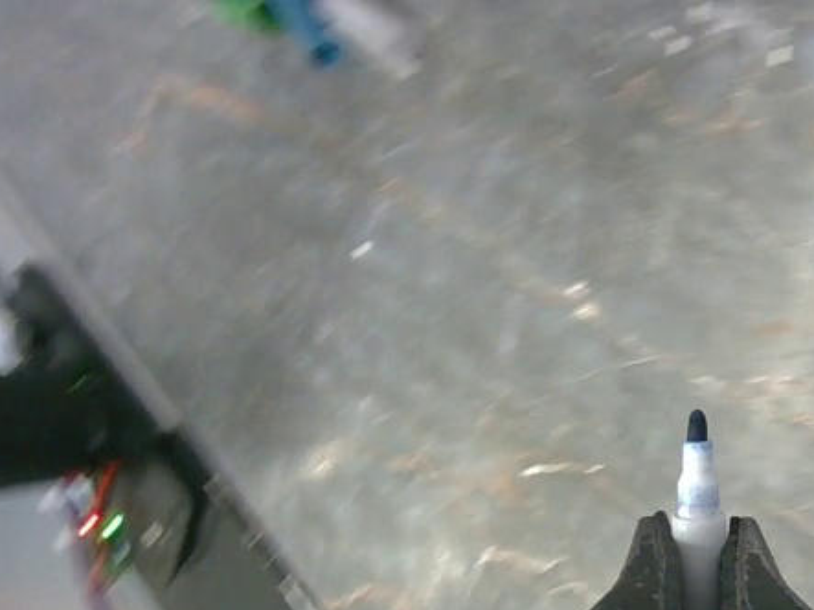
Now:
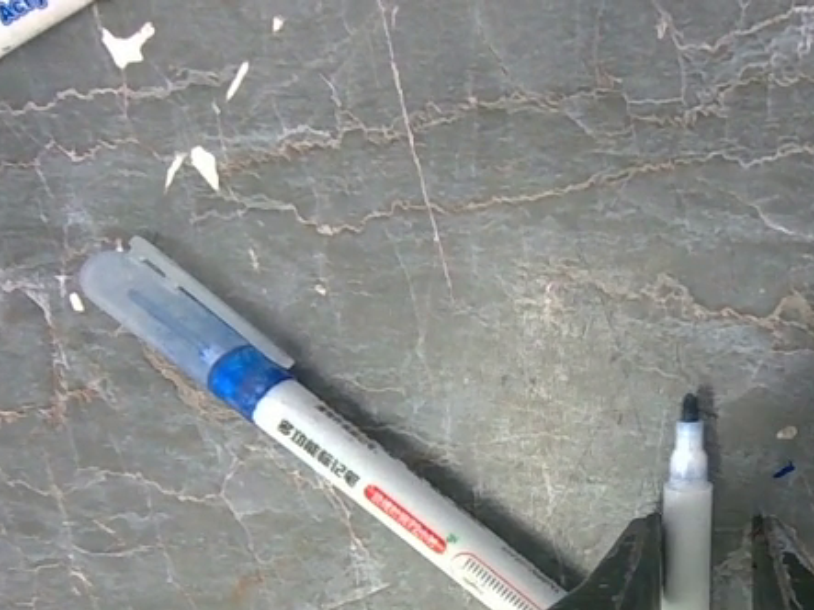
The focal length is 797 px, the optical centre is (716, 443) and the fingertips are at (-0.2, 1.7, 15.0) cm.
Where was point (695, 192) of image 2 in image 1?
out of view
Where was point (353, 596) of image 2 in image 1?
out of view
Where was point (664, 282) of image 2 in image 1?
out of view
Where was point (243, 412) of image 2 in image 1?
out of view
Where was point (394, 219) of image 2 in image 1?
out of view
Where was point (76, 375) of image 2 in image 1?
[746, 110]
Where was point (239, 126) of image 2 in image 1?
out of view
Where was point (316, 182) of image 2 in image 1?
out of view
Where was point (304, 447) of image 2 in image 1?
out of view
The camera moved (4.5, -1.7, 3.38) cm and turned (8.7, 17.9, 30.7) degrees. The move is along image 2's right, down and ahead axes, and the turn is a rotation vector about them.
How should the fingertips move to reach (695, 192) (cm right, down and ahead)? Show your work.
In image 1: out of view, so can't triangulate
Estimated depth ≈ 14.0 cm
Right of the camera = (x - centre x) × depth / focal length = (695 - 716) × 14.0 / 797 = -0.4 cm
Down from the camera = (y - centre y) × depth / focal length = (192 - 443) × 14.0 / 797 = -4.4 cm
From the fingertips = (right, down, depth) - fingertips = (-0.4, -4.4, 14.0) - (-0.2, 1.7, 15.0) = (-0.2, -6.1, -1.0) cm
Between the fingers? no
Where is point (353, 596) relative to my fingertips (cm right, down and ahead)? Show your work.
In image 1: out of view, so can't triangulate
Estimated depth ≈ 16.8 cm
Right of the camera = (x - centre x) × depth / focal length = (353 - 716) × 16.8 / 797 = -7.7 cm
Down from the camera = (y - centre y) × depth / focal length = (596 - 443) × 16.8 / 797 = 3.2 cm
From the fingertips = (right, down, depth) - fingertips = (-7.7, 3.2, 16.8) - (-0.2, 1.7, 15.0) = (-7.5, 1.5, 1.8) cm
Between the fingers? no
